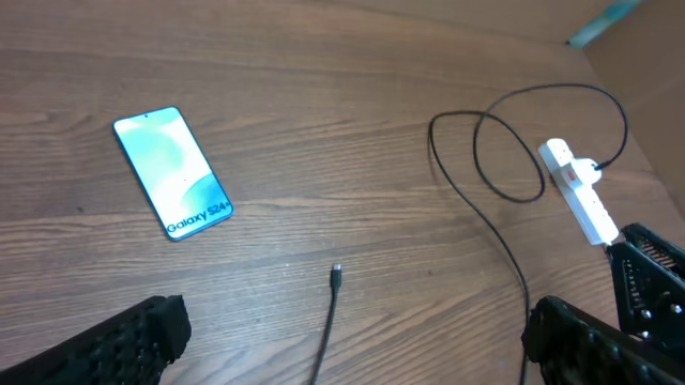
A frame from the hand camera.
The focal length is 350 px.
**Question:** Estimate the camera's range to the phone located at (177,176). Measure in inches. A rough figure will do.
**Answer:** The camera is 15 in from the phone located at (177,176).

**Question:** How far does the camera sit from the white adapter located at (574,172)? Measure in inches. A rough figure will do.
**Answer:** It's 24 in away.

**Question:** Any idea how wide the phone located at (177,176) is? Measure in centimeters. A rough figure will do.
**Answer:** 7 cm or so.

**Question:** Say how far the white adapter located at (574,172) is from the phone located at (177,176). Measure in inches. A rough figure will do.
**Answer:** About 25 in, straight-line.

